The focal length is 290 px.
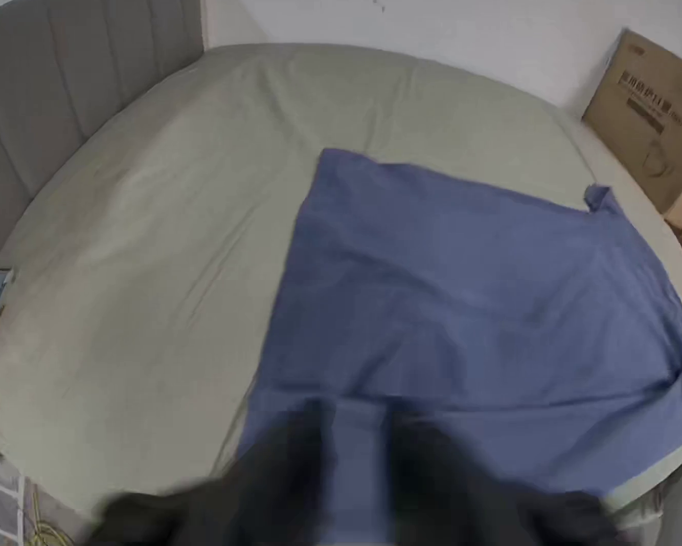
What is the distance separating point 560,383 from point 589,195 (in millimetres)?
407

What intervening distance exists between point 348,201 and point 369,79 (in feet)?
1.457

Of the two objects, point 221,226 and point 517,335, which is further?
point 221,226

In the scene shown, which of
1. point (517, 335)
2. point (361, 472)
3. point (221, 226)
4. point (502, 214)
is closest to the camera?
point (361, 472)

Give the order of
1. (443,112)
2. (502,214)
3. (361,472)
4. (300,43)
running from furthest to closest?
(300,43) > (443,112) > (502,214) > (361,472)

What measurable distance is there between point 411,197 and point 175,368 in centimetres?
29.3

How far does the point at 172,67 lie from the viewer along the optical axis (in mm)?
587

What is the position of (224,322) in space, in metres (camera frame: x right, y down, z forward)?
(-0.093, 0.039, 0.220)

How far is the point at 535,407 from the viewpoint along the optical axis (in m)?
0.198

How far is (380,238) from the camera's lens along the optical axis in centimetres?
28.2

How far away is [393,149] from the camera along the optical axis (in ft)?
1.257

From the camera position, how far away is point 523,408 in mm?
198

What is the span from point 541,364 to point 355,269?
20.1cm

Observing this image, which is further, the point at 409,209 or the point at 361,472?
the point at 409,209

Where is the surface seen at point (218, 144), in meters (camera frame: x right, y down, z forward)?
(-0.172, -0.180, 0.360)

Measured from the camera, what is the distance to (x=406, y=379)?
0.207 m

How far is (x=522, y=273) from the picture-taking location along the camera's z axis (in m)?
0.283

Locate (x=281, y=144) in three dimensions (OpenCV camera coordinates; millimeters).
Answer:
(-82, -175, 366)

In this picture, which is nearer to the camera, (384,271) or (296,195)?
(384,271)

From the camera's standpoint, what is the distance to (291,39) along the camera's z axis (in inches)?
30.26

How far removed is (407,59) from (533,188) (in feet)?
2.176

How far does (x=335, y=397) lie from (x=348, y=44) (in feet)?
3.401

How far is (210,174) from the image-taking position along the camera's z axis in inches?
12.62
